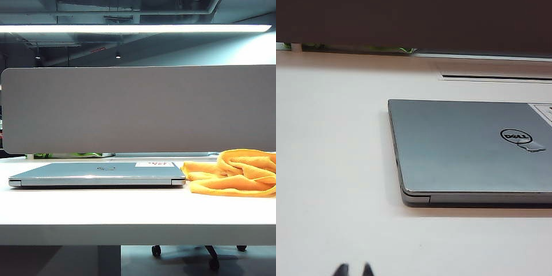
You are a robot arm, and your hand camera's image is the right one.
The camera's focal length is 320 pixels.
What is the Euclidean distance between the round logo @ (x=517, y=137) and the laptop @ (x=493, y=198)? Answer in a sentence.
That's roughly 13.2 cm.

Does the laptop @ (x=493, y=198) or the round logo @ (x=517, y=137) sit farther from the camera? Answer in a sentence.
The farther one is the round logo.

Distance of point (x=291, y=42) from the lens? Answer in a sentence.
I'd say 71.7 cm.

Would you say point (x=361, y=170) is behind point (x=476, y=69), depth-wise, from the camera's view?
Nope.

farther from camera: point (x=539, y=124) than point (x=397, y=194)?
Yep.

